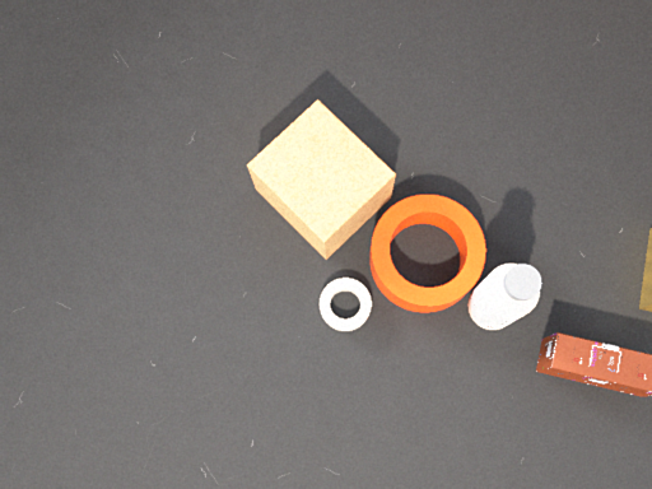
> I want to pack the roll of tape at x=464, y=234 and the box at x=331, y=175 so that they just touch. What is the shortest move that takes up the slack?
1.4 centimetres
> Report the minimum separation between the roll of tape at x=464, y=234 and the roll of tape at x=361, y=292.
1.3 centimetres
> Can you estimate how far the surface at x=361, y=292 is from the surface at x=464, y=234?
11.7 centimetres
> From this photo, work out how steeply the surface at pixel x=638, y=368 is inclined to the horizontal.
0°
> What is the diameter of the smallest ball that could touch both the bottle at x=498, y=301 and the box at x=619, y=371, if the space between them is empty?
3.5 centimetres
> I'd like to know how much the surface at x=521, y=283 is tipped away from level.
0°
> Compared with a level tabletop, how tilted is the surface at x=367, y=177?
0°
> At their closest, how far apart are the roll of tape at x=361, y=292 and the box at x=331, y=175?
2.7 centimetres
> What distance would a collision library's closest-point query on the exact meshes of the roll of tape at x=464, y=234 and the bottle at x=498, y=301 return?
0.5 centimetres
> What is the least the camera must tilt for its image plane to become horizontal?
12°
